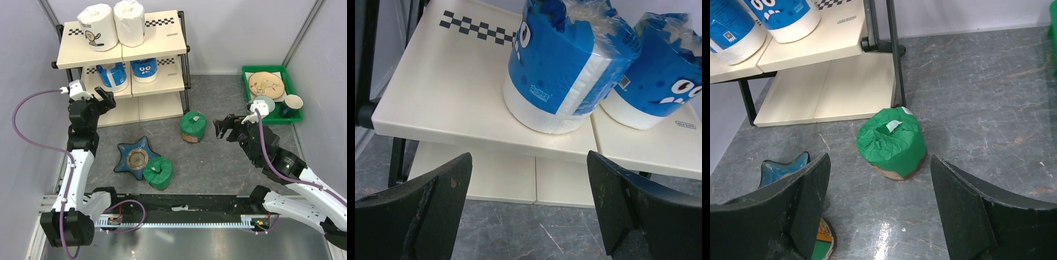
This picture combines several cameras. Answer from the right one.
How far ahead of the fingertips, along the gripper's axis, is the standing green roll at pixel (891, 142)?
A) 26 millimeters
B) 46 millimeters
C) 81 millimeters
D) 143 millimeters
D
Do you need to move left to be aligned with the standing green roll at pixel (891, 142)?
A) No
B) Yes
A
